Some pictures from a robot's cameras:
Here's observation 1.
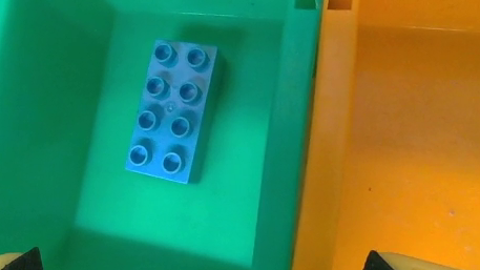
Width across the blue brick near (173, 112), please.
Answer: about 3.2 centimeters
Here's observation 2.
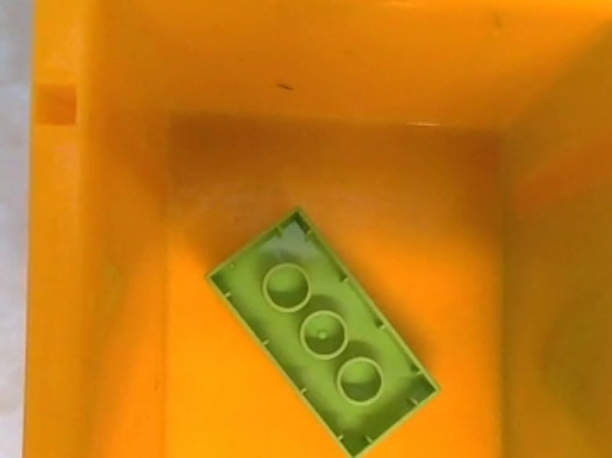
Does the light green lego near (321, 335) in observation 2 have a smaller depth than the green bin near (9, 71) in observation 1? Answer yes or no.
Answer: no
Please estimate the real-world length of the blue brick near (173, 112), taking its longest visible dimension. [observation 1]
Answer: about 6.3 centimeters
